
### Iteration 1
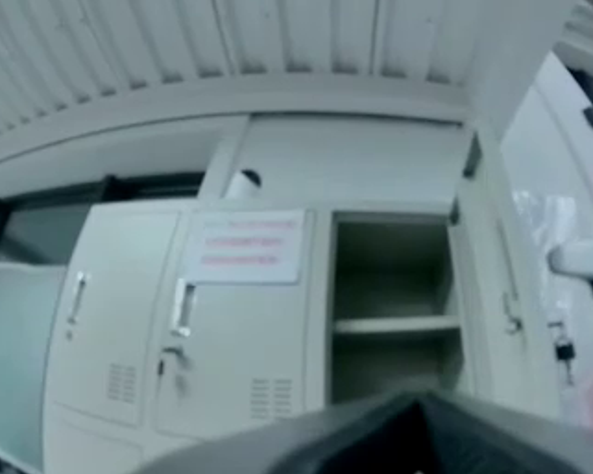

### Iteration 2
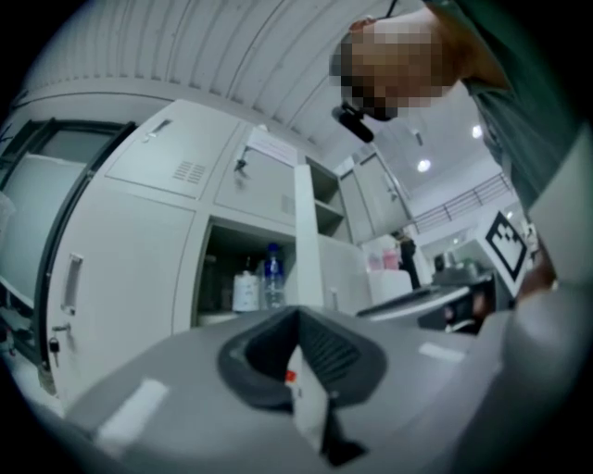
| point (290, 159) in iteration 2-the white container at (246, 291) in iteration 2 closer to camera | The white container at (246, 291) in iteration 2 |
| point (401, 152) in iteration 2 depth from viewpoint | 3.907 m |
